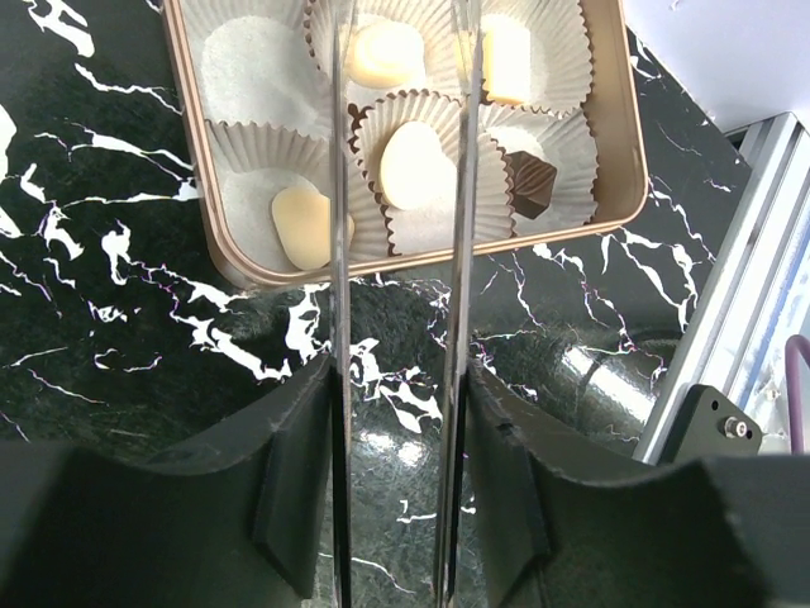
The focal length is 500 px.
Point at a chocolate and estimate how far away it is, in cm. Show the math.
Pixel: (533, 174)
Edges: (530, 155), (537, 215)
Apparent size = √((537 - 530)² + (215 - 155)²) = 60 px
Real size ≈ 3.0 cm
Depth = focal length · real size / apparent size = 500 · 3.0 / 60 = 25.0 cm
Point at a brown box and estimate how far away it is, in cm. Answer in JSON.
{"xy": [611, 110], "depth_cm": 22.7}
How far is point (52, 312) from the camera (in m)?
0.181
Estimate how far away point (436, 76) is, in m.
0.223
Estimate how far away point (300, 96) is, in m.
0.212
